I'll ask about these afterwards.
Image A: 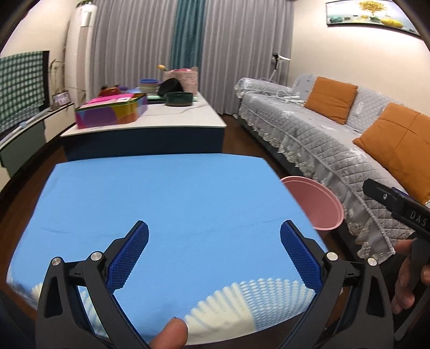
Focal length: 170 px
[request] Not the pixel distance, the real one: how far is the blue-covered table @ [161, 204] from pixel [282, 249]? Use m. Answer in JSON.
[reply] {"value_m": 0.26}
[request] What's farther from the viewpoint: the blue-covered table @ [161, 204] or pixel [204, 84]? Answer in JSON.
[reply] {"value": "pixel [204, 84]"}
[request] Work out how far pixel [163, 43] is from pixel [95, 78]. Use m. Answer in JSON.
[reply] {"value_m": 1.04}
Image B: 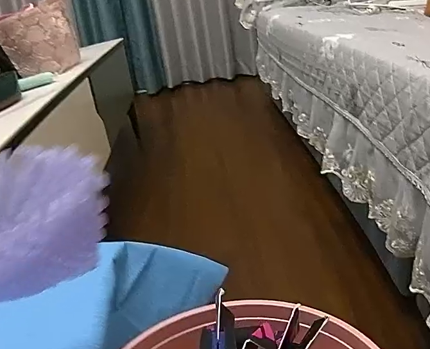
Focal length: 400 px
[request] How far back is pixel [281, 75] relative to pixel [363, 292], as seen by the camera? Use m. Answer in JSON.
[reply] {"value_m": 0.55}
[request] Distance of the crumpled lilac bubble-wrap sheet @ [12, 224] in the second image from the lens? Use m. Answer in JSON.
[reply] {"value_m": 0.13}
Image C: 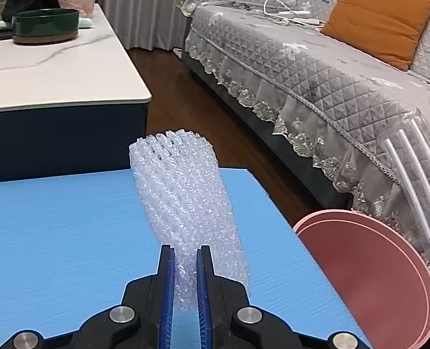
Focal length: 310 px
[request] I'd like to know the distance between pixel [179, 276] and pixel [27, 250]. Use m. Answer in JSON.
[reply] {"value_m": 0.20}
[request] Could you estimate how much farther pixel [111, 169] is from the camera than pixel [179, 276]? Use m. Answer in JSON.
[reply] {"value_m": 0.24}
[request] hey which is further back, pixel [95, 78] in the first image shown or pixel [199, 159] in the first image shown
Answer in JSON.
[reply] {"value": "pixel [95, 78] in the first image shown"}
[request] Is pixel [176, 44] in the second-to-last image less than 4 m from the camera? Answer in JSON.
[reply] {"value": true}
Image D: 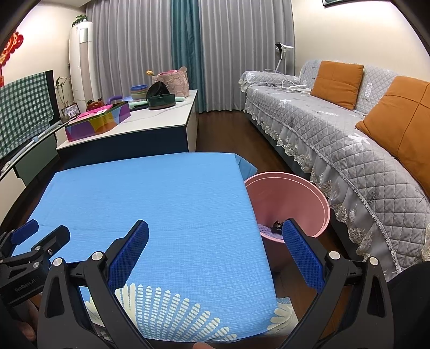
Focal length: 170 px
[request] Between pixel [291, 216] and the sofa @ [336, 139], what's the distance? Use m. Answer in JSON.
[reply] {"value_m": 0.32}
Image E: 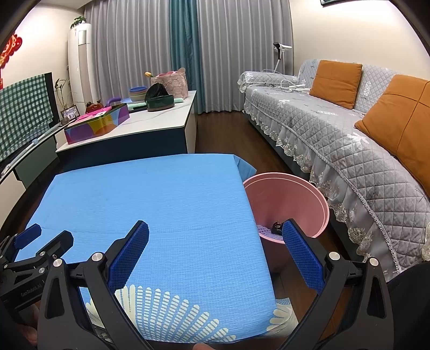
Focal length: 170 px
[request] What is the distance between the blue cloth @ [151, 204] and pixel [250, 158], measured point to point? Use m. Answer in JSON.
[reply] {"value_m": 0.88}
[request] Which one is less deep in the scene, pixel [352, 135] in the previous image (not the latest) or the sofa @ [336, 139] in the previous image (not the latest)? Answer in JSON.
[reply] {"value": "pixel [352, 135] in the previous image (not the latest)"}
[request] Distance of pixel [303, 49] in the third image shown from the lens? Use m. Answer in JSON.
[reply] {"value_m": 0.85}
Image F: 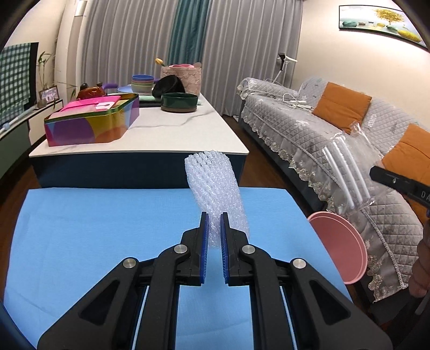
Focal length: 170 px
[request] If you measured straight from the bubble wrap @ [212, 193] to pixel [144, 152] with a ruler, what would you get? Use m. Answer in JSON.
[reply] {"value_m": 0.22}
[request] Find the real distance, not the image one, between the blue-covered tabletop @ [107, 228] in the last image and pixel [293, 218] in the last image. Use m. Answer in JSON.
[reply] {"value_m": 0.39}
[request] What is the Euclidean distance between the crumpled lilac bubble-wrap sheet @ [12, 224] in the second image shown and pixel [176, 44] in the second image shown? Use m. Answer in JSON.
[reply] {"value_m": 2.10}
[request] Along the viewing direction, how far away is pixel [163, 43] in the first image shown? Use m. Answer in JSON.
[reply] {"value_m": 1.55}
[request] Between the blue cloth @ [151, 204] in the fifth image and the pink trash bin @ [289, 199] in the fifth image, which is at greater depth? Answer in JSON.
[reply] {"value": "pink trash bin"}
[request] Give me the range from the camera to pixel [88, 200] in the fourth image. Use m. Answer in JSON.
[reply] {"value_m": 0.34}
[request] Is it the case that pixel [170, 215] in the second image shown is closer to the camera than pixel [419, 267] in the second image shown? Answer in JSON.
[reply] {"value": false}
